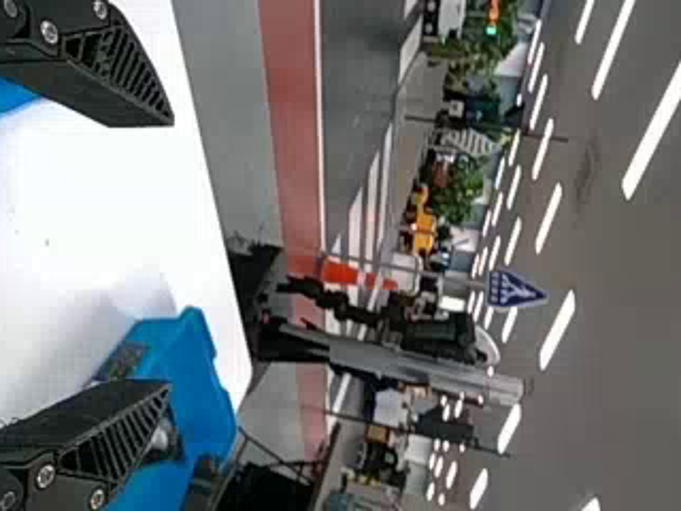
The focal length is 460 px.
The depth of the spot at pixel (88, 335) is 49.3 centimetres.
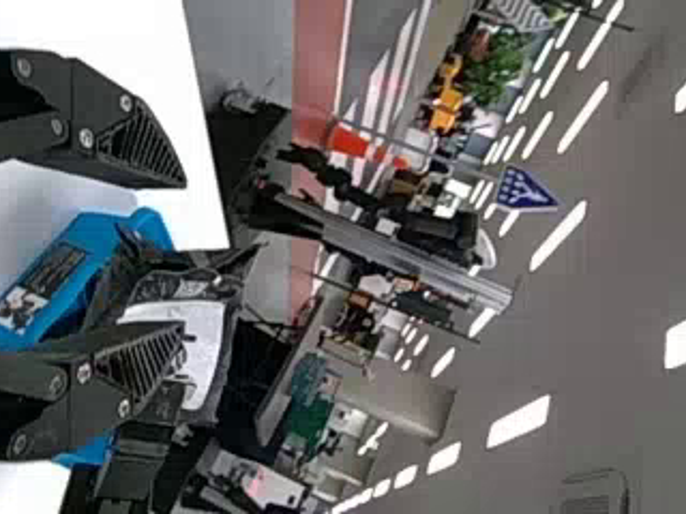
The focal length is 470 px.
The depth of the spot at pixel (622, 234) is 411.1 centimetres.
